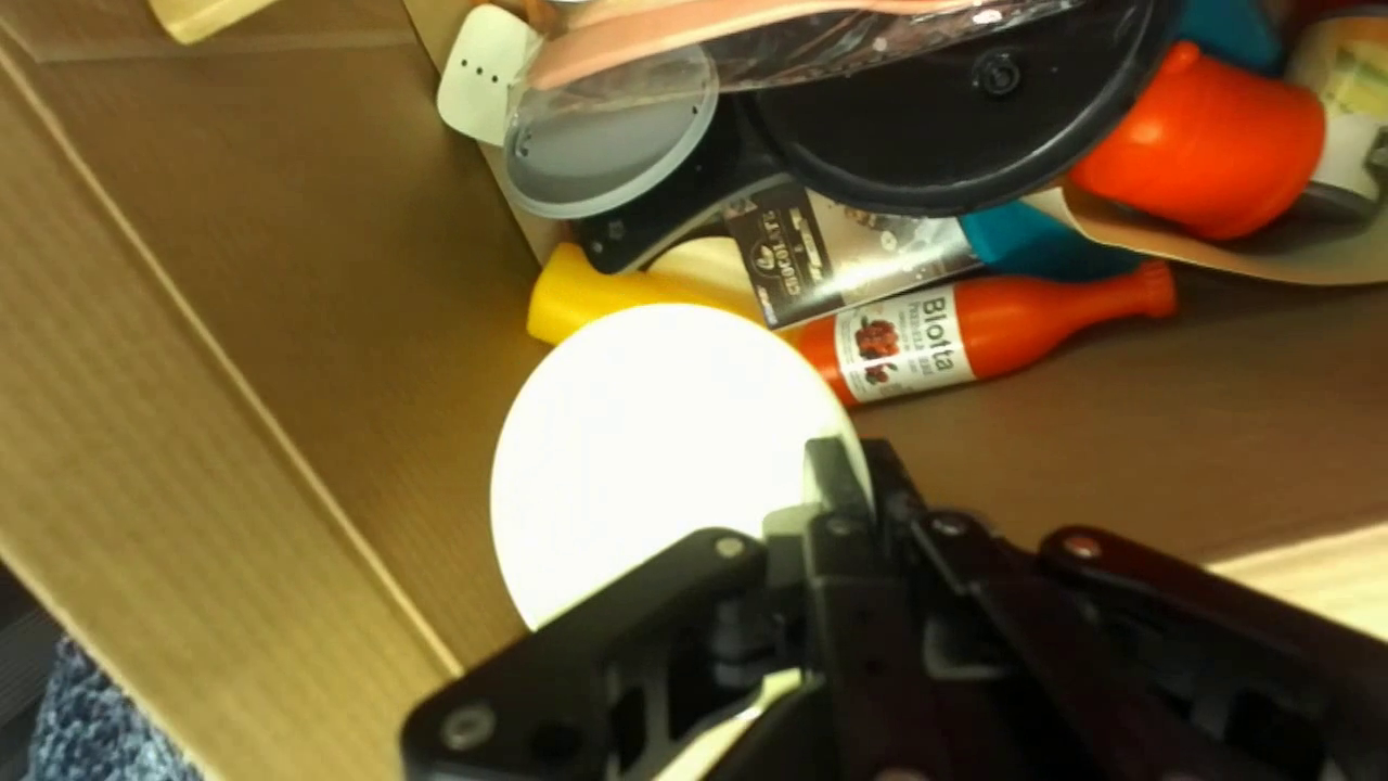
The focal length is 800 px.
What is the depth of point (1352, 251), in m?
0.210
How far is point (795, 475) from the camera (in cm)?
18.0
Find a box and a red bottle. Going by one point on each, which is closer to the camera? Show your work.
Box: pixel (272, 354), depth ≈ 15.8 cm
Red bottle: pixel (951, 334), depth ≈ 23.5 cm
Compare the depths: 15.8 < 23.5
Answer: box
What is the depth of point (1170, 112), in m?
0.198
